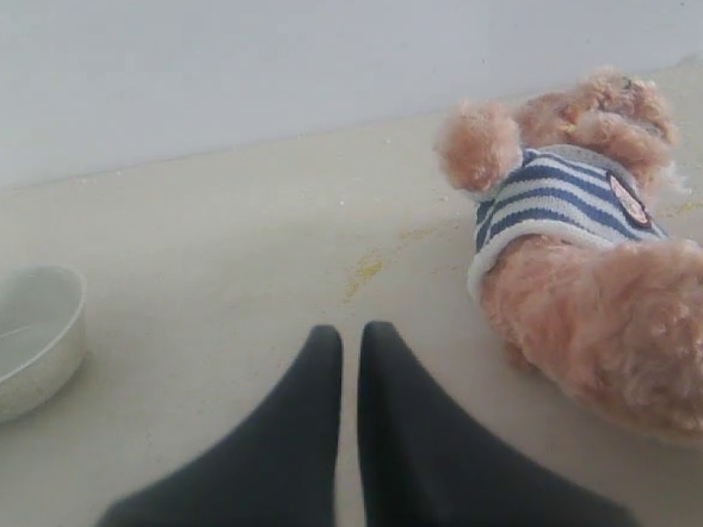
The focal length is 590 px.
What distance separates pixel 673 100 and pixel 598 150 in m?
0.323

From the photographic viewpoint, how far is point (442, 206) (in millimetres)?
489

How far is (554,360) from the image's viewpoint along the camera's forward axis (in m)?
0.232

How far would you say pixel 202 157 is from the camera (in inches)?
26.75

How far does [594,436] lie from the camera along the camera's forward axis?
0.963 ft

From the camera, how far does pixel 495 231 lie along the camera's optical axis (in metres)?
0.277

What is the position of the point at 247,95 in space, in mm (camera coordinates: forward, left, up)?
(665, 119, 192)

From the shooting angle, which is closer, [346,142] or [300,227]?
[300,227]

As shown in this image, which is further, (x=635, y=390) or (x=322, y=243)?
(x=322, y=243)

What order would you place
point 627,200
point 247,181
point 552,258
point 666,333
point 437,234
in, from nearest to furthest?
point 666,333 < point 552,258 < point 627,200 < point 437,234 < point 247,181

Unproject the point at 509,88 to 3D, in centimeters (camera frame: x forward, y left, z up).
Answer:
(67.3, -18.2, 20.2)

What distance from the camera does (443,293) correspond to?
1.306 feet

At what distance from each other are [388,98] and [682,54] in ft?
1.089

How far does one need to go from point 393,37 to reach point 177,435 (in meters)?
0.476

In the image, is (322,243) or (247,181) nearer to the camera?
(322,243)

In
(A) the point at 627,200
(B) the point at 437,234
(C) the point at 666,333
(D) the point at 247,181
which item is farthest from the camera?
(D) the point at 247,181

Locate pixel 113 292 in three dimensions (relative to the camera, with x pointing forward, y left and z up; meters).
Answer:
(0.472, 0.189, -0.023)

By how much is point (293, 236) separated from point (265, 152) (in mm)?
202

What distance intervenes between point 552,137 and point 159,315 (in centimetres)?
29.7

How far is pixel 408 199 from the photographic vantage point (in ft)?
1.668

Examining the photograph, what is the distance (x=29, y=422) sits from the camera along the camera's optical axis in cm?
36.9

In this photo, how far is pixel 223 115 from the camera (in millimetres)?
677

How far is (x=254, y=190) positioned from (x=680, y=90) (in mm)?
443
